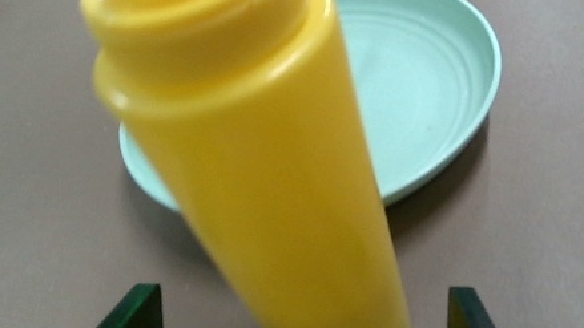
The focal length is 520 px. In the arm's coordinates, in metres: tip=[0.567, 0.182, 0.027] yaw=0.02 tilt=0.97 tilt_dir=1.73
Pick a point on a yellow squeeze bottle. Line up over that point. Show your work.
Yellow squeeze bottle: pixel (249, 137)
Going straight down, the gripper lands at: (310, 299)
Offset right in the picture ~ 0.013 m (measured in the arm's xy plane; from this camera angle, the point appears left of the landing spot)
Offset up in the picture ~ -0.020 m (measured in the arm's xy plane; from this camera angle, the point appears above the landing spot)
Picture right, in the arm's axes = (cos(yaw), sin(yaw)) = (cos(0.02), sin(0.02)) = (1.000, 0.020)
Picture up, in the arm's axes = (-sin(yaw), cos(yaw)) = (-0.020, 1.000)
Move = offset right * picture right + offset up * picture up = 0.013 * (1.000, 0.020) + (-0.020) * (-0.020, 1.000) = (0.013, -0.020) m
Goal = tip + move = (0.567, 0.182) + (0.013, -0.020) = (0.580, 0.162) m
Distance to move = sqrt(0.013**2 + (-0.020)**2) = 0.024 m
Lined up before moving (within 0.02 m)? 0.024 >= 0.02, so no
